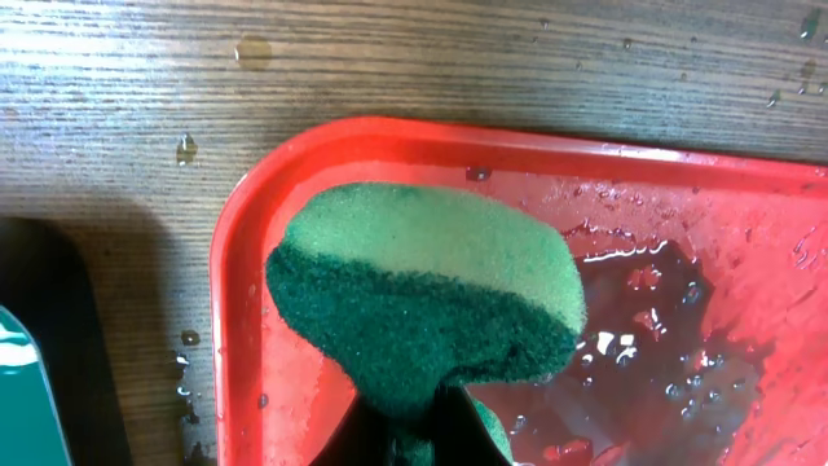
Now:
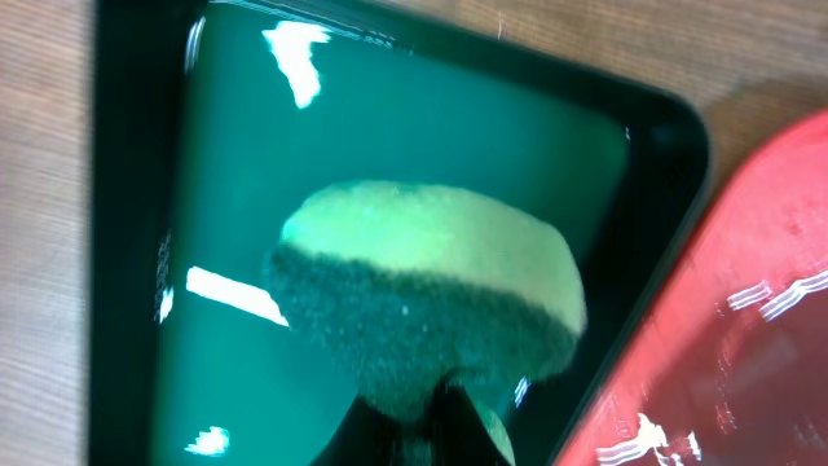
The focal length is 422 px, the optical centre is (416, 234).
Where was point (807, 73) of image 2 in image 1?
[263, 109]
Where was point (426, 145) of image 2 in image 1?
out of view
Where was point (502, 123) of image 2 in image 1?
out of view
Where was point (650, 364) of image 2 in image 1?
[284, 445]
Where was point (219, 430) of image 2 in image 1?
out of view
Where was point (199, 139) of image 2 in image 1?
out of view
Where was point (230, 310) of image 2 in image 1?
out of view
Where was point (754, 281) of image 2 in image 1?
hidden
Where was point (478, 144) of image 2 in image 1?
out of view
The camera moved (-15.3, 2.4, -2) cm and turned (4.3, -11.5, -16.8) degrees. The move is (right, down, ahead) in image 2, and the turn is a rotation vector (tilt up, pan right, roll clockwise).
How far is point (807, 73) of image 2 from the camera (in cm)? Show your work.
Same point in image 1: (263, 109)
Lens distortion: small
Corrected for the turn = (263, 109) rotated by (-4.3, 11.5, 16.8) degrees = (389, 122)
Parallax in x = 389 − 807 = -418 px
Pixels from centre = 389 − 416 = -27 px
Depth = (focal length × move right − pixels from centre × move ahead) / parallax = (422 × (-15.3) − (-27) × (-2)) / (-418) = (-6456.6 − 54) / (-418) = -6510.6 / (-418) = 15.6 cm
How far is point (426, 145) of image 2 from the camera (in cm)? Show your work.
Same point in image 1: out of view, so can't triangulate
Estimated depth ≈ 16.6 cm
